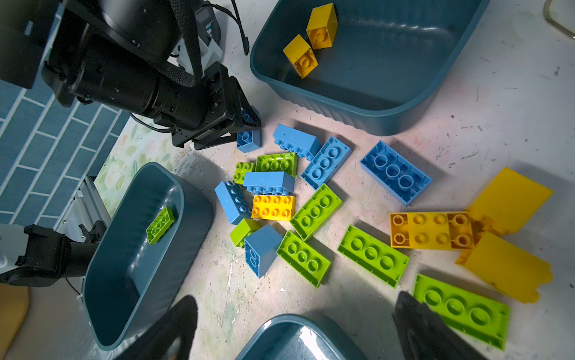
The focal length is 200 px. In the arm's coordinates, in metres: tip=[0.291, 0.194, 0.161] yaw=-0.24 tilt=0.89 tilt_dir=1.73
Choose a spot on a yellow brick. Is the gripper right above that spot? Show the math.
Yellow brick: pixel (272, 206)
Going straight down, the gripper lands at: (349, 280)
Gap right in the image ≈ -0.094 m
Gap up in the image ≈ 0.084 m
Image right, in the arm's axes = (cos(yaw), sin(yaw)) = (cos(-0.24), sin(-0.24)) = (0.971, -0.238)
Image up, in the arm's axes = (-sin(yaw), cos(yaw)) = (0.238, 0.971)
Move = gap right × image right + gap up × image up = -0.094 × (0.971, -0.238) + 0.084 × (0.238, 0.971) = (-0.071, 0.104) m
Target = tip + move = (0.291, 0.194) + (-0.071, 0.104) = (0.220, 0.298) m
Distance to move = √((-0.071)² + 0.104²) = 0.126 m
Lined up (within 0.02 m)? 0.126 ≥ 0.02, so no
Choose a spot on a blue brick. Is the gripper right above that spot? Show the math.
Blue brick: pixel (404, 180)
Going straight down, the gripper lands at: (349, 280)
Gap right in the image ≈ 0.067 m
Gap up in the image ≈ 0.091 m
Image right, in the arm's axes = (cos(yaw), sin(yaw)) = (cos(-0.24), sin(-0.24)) = (0.971, -0.238)
Image up, in the arm's axes = (-sin(yaw), cos(yaw)) = (0.238, 0.971)
Move = gap right × image right + gap up × image up = 0.067 × (0.971, -0.238) + 0.091 × (0.238, 0.971) = (0.087, 0.072) m
Target = tip + move = (0.291, 0.194) + (0.087, 0.072) = (0.378, 0.266) m
Distance to move = √(0.087² + 0.072²) = 0.113 m
Lined up (within 0.02 m)? 0.113 ≥ 0.02, so no
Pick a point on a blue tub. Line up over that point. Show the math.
Blue tub: pixel (374, 81)
Going straight down, the gripper lands at: (349, 280)
Gap right in the image ≈ 0.056 m
Gap up in the image ≈ 0.225 m
Image right, in the arm's axes = (cos(yaw), sin(yaw)) = (cos(-0.24), sin(-0.24)) = (0.971, -0.238)
Image up, in the arm's axes = (-sin(yaw), cos(yaw)) = (0.238, 0.971)
Move = gap right × image right + gap up × image up = 0.056 × (0.971, -0.238) + 0.225 × (0.238, 0.971) = (0.108, 0.205) m
Target = tip + move = (0.291, 0.194) + (0.108, 0.205) = (0.399, 0.399) m
Distance to move = √(0.108² + 0.205²) = 0.232 m
Lined up before the move (within 0.02 m)? 0.232 ≥ 0.02, so no
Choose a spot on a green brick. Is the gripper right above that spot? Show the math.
Green brick: pixel (468, 311)
Going straight down, the gripper lands at: (349, 280)
Gap right in the image ≈ 0.097 m
Gap up in the image ≈ -0.021 m
Image right, in the arm's axes = (cos(yaw), sin(yaw)) = (cos(-0.24), sin(-0.24)) = (0.971, -0.238)
Image up, in the arm's axes = (-sin(yaw), cos(yaw)) = (0.238, 0.971)
Move = gap right × image right + gap up × image up = 0.097 × (0.971, -0.238) + (-0.021) × (0.238, 0.971) = (0.089, -0.043) m
Target = tip + move = (0.291, 0.194) + (0.089, -0.043) = (0.380, 0.151) m
Distance to move = √(0.089² + (-0.043)²) = 0.099 m
Lined up (within 0.02 m)? 0.099 ≥ 0.02, so no
